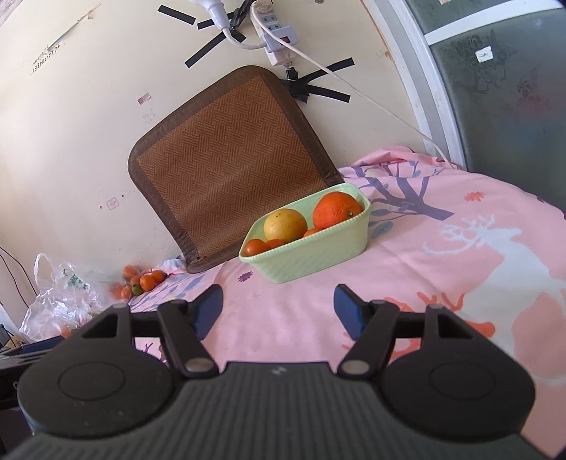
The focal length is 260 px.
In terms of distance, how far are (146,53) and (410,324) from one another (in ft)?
2.172

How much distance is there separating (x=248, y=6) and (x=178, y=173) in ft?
1.298

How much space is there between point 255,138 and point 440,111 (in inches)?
15.74

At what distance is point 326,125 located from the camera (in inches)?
21.06

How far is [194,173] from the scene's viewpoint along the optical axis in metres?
0.540

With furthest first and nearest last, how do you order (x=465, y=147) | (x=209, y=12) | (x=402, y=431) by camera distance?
(x=465, y=147)
(x=209, y=12)
(x=402, y=431)

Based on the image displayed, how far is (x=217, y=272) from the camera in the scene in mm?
466

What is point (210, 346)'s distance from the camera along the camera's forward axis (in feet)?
0.881

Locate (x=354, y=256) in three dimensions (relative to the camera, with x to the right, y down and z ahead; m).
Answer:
(0.093, 0.033, 0.308)

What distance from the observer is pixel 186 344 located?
64 mm

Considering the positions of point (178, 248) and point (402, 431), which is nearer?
point (402, 431)

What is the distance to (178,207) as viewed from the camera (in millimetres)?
563

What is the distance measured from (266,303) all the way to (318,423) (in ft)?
0.898

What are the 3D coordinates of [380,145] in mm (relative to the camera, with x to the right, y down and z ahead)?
(236, -191, 555)

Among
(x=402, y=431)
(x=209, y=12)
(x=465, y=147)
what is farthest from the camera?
(x=465, y=147)

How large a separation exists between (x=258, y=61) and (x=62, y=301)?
0.730 metres

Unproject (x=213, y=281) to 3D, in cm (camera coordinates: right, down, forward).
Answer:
(-10.8, 9.0, 43.3)

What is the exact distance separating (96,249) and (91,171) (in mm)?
211

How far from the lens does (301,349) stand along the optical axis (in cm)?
21.6

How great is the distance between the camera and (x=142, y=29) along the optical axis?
424 millimetres

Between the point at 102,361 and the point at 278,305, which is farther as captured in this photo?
the point at 278,305

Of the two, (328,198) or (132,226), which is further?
(132,226)

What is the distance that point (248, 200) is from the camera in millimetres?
558
